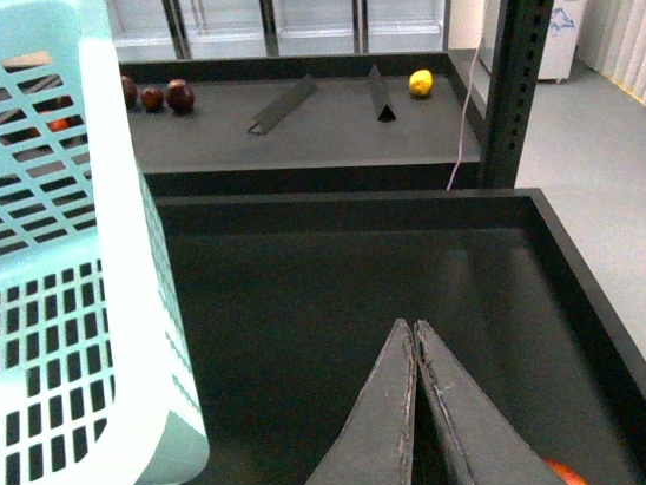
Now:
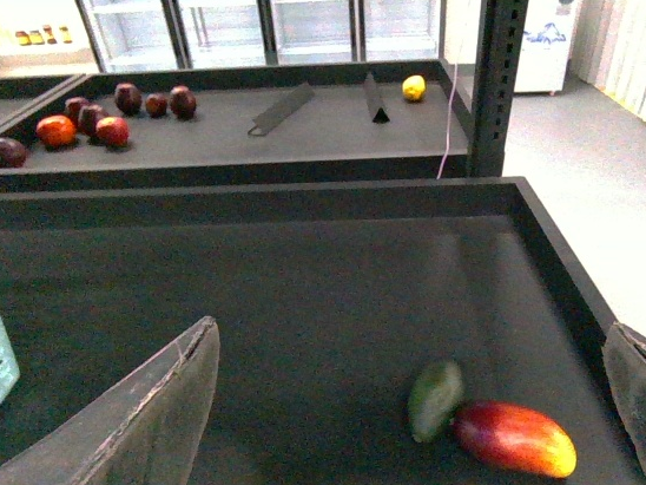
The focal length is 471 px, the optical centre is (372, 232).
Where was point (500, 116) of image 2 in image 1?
[517, 126]
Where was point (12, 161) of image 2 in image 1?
hidden
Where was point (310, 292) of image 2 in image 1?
[316, 313]
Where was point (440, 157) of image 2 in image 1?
[452, 164]
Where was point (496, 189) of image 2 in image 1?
[511, 202]
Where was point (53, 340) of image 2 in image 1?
hidden
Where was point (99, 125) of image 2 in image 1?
hidden
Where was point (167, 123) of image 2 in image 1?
[164, 118]
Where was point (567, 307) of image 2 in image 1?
[587, 336]
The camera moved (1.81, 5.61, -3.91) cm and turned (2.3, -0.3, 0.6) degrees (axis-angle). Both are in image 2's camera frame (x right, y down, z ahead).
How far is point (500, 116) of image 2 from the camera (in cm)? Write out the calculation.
In image 1: (517, 126)
Lens distortion: small
Corrected for the turn = (517, 126) rotated by (-2.3, 0.3, -0.6) degrees = (517, 144)
Shift in y = 144 − 116 = 28 px
Pixels from centre = 144 − 232 = -88 px
Depth = (focal length × move down − pixels from centre × move ahead) / shift = (471 × 5.61 − (-88) × (-3.91)) / 28 = (2642.31 − 344.08) / 28 = 2298.23 / 28 = 82.1 cm
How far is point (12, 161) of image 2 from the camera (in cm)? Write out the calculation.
In image 1: hidden, so can't triangulate
Depth ≈ 108.2 cm
